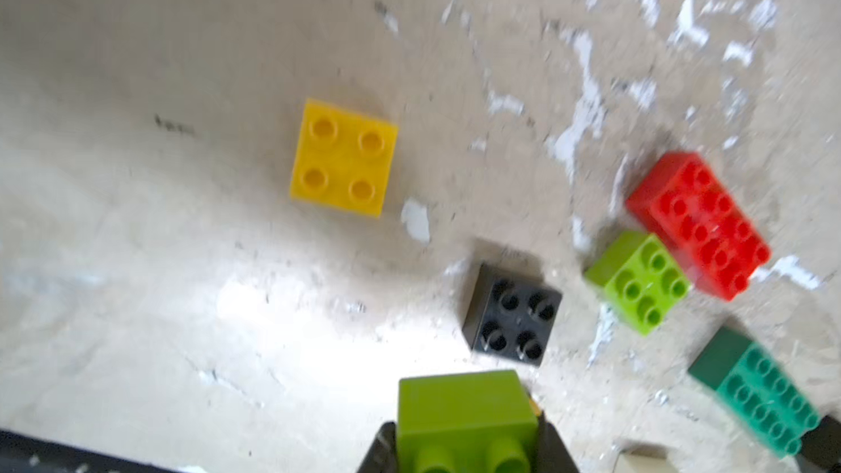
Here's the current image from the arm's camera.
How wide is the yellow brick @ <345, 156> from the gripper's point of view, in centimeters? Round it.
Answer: 3 centimeters
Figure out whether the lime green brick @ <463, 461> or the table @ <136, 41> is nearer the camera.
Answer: the lime green brick
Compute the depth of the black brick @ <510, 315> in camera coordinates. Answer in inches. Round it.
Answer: 6 inches
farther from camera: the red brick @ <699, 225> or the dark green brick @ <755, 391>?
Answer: the dark green brick
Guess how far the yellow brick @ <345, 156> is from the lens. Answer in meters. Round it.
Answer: 0.13 meters
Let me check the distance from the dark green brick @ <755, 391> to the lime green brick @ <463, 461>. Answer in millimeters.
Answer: 180 millimeters
